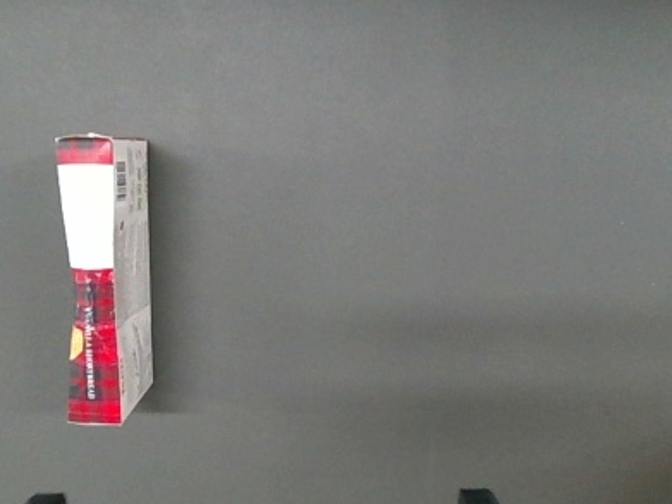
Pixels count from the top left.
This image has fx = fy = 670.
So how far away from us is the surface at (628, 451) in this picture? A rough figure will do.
Approximately 58 cm.
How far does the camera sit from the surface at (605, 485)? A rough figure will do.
Approximately 58 cm.
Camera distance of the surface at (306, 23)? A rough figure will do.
Approximately 52 cm.
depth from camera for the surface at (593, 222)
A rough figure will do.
Approximately 55 cm.
